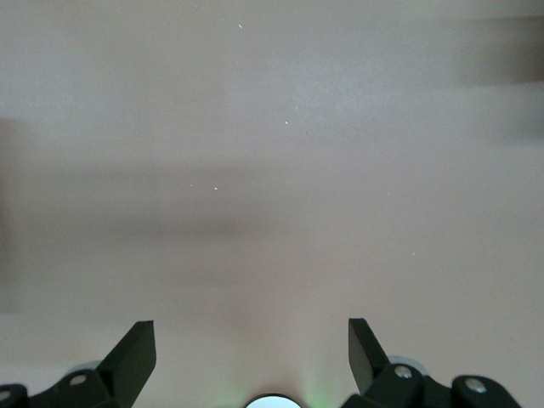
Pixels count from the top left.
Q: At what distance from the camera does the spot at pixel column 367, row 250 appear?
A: 62.8 cm.
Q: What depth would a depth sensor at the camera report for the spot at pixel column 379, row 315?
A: Roughly 66.0 cm.
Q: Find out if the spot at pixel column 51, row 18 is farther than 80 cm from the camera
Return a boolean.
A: false
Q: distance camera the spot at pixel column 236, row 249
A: The depth is 63.6 cm.
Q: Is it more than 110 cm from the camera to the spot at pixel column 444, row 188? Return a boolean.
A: false
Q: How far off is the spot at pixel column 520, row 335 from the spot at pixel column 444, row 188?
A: Straight line: 35.5 cm.
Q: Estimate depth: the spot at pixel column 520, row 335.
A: 66.0 cm from the camera.
